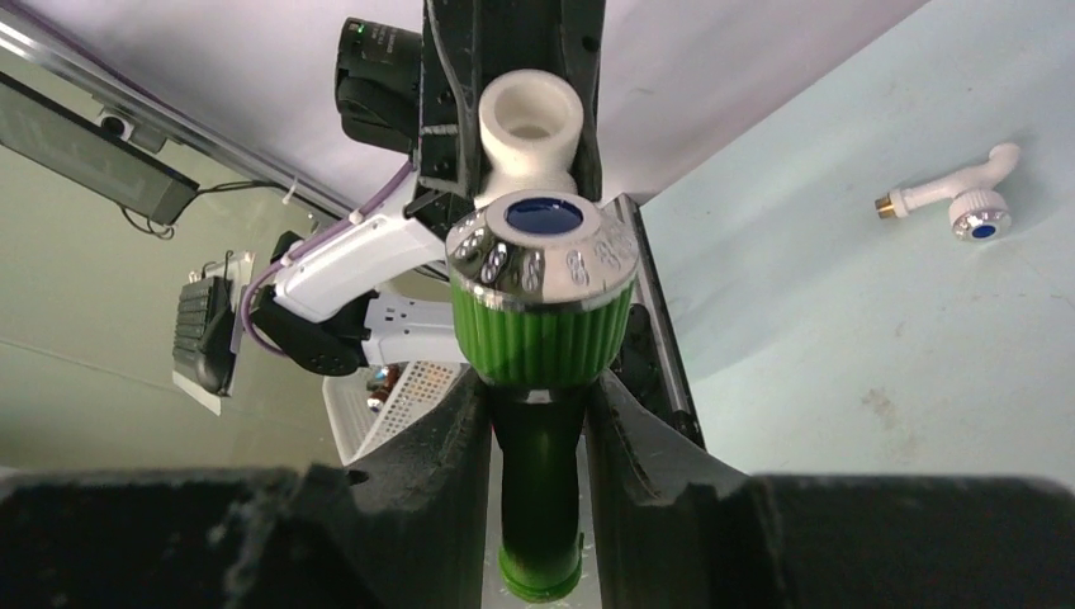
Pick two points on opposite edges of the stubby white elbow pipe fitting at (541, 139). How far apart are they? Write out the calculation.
Real span ≈ 3.2 cm
Edges: (482, 137), (578, 141)
Apparent span = √((578 - 482)² + (141 - 137)²) = 96 px
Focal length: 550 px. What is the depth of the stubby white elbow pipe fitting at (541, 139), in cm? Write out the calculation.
Distance from the camera = focal length × real span / apparent span = 550 × 3.2 / 96 = 18.3 cm
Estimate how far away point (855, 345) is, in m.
0.49
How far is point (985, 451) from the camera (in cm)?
39.6
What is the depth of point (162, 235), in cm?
86.9
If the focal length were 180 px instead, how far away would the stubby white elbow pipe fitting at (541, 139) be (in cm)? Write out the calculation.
Distance from the camera = focal length × real span / apparent span = 180 × 3.2 / 96 = 6.0 cm
